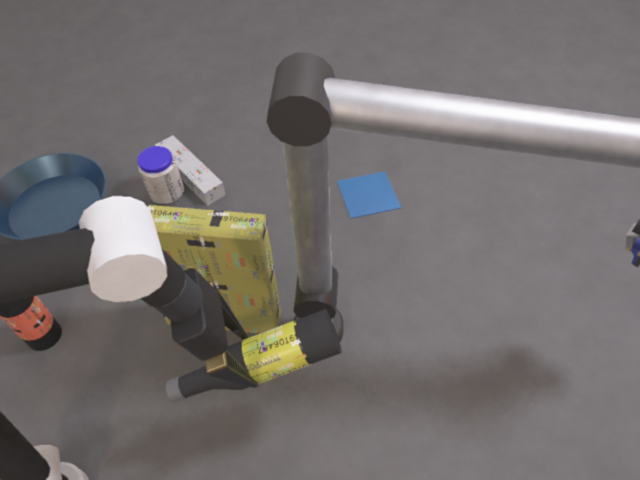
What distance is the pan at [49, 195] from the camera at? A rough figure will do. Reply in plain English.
Estimated at 118 centimetres.
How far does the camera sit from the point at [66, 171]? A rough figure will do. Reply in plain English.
Close to 122 centimetres.
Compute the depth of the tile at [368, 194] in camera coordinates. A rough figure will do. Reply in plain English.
I'd say 116 centimetres.
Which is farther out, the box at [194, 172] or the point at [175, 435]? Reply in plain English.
the box at [194, 172]
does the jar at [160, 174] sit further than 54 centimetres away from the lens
yes
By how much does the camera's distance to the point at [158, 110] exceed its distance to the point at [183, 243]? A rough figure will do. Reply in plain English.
Roughly 57 centimetres.
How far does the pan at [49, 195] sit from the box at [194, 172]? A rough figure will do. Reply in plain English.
Best guess: 32 centimetres.
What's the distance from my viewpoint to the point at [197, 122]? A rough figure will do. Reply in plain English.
Somewhere near 132 centimetres.
